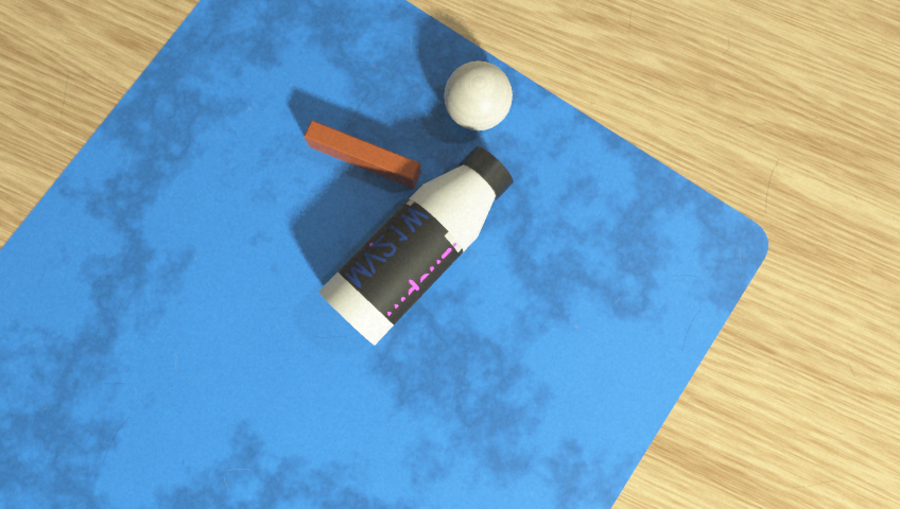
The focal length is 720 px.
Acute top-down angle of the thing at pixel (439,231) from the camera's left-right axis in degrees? 47
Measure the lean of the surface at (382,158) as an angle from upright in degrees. 90
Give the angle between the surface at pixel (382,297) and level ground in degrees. 25
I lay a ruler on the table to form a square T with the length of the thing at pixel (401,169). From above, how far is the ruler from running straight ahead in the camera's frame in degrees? 22
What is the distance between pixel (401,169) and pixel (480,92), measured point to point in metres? 0.06
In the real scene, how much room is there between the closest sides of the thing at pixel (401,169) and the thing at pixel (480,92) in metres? 0.03
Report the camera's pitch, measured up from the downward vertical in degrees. 10
